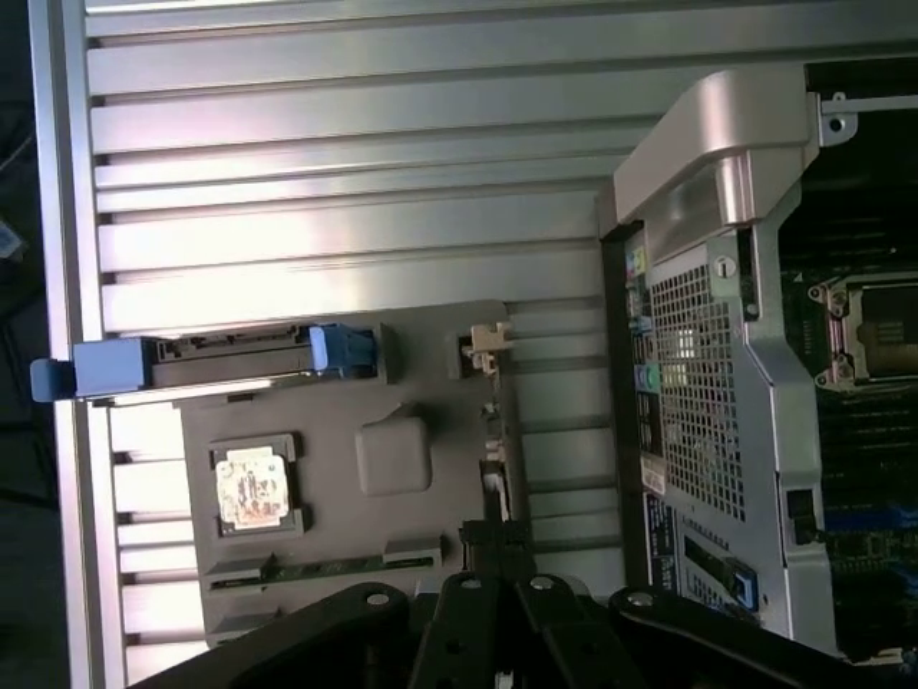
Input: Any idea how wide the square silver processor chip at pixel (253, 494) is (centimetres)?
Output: 4.4 centimeters.
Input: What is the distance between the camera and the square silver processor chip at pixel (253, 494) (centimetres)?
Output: 34.7 centimeters.
